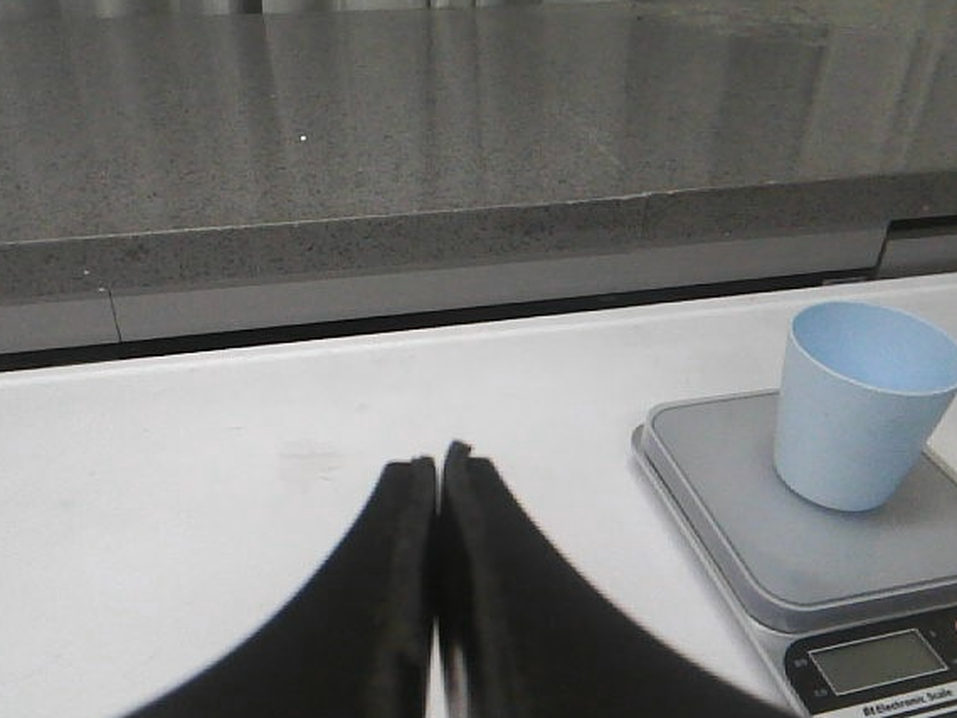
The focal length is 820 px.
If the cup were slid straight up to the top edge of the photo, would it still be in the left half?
no

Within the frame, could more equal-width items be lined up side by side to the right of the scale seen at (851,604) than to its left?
no

